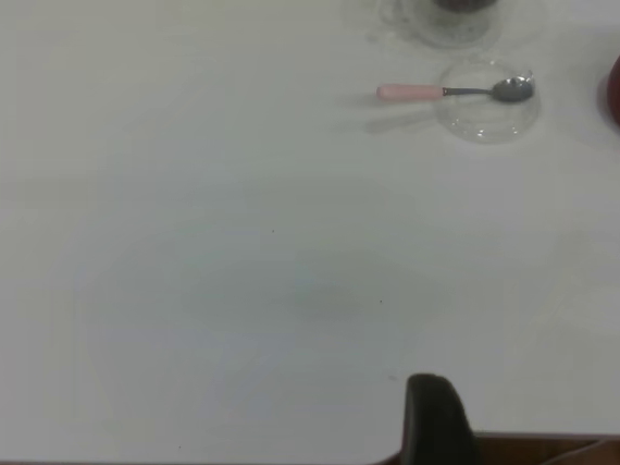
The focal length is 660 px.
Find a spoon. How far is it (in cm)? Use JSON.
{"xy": [516, 89], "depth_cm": 57.0}
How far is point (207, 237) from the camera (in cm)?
51.9
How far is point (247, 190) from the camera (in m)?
0.537
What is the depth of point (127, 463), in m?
0.451
